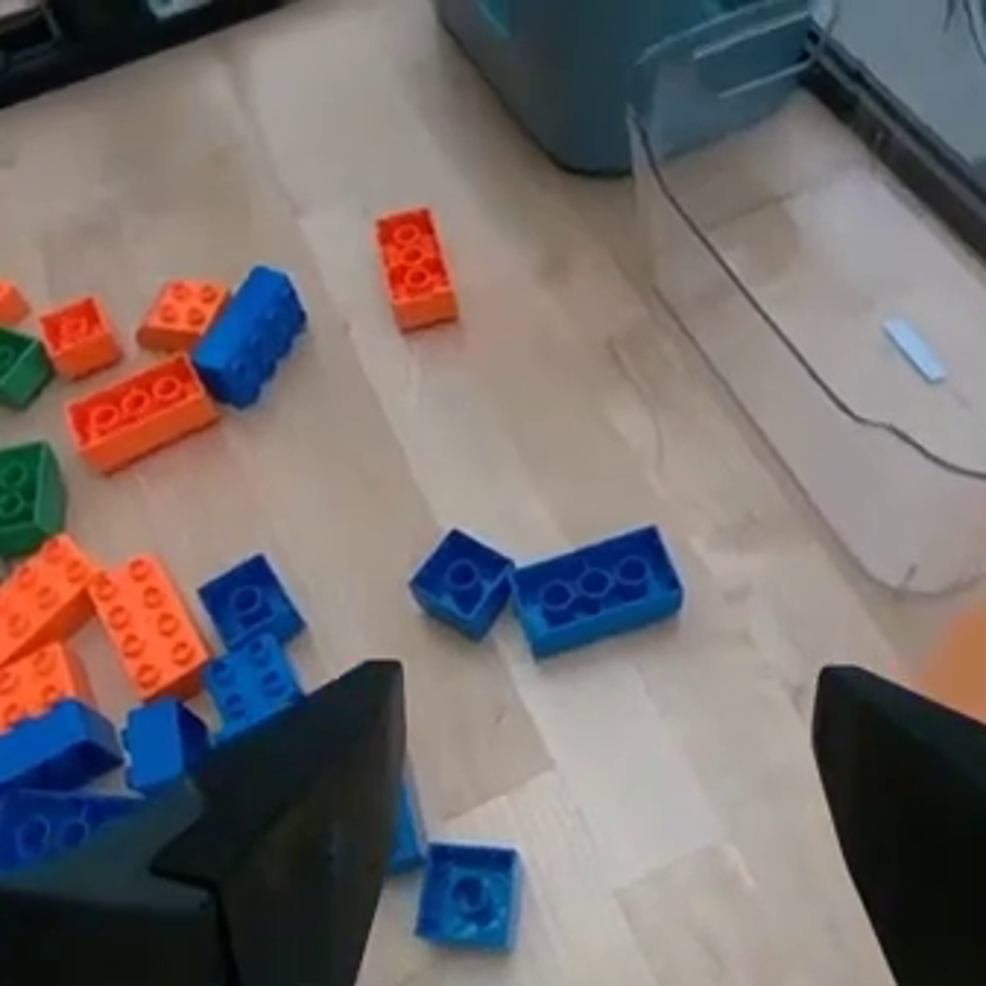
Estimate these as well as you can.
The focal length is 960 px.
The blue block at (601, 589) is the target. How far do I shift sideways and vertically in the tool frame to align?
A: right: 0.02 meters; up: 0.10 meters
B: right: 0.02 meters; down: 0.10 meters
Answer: B
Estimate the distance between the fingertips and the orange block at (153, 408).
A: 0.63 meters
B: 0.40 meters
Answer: B
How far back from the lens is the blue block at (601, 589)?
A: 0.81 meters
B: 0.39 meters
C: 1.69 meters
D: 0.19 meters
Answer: B
